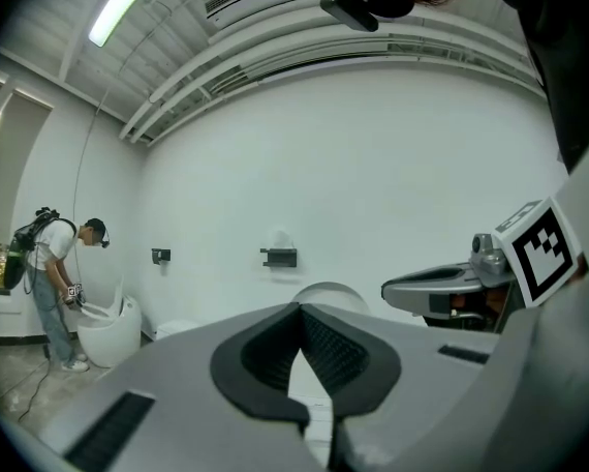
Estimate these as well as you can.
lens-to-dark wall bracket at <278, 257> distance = 32.3 inches
